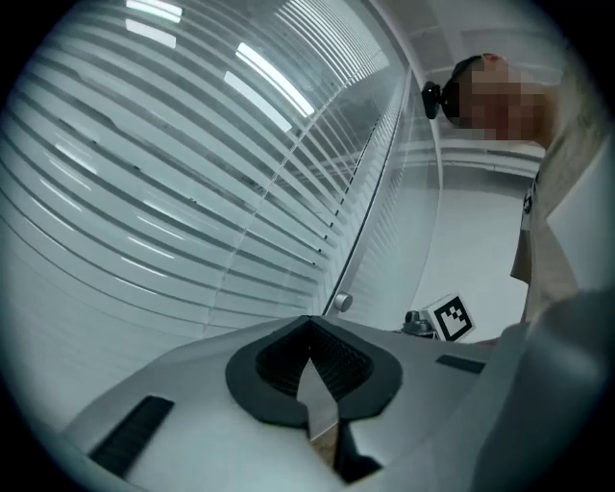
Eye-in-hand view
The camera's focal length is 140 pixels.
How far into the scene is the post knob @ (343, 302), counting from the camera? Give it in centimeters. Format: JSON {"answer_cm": 21.6}
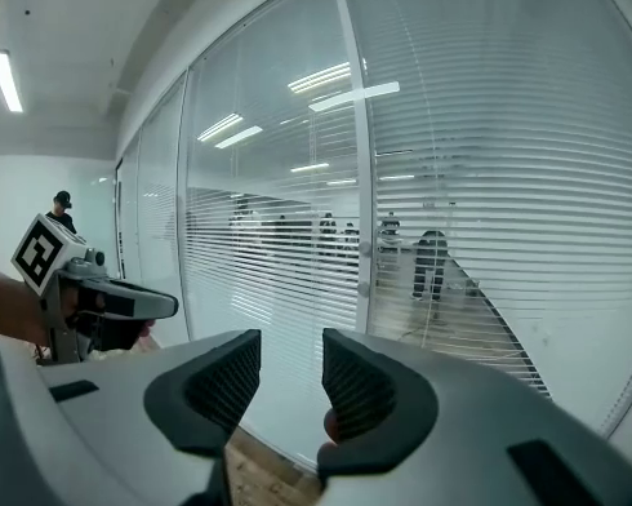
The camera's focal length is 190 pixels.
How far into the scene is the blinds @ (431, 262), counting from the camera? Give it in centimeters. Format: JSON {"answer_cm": 43.6}
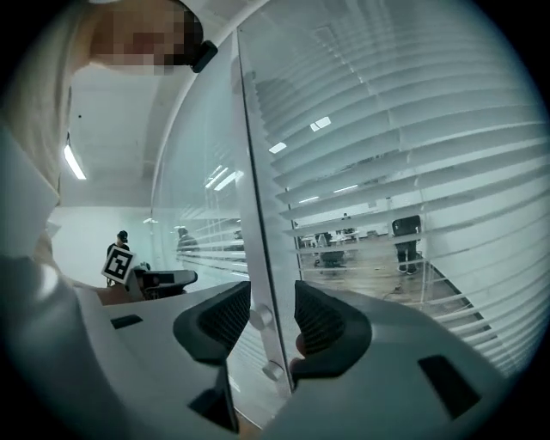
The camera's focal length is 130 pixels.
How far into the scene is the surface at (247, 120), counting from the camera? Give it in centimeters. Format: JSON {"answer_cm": 17.3}
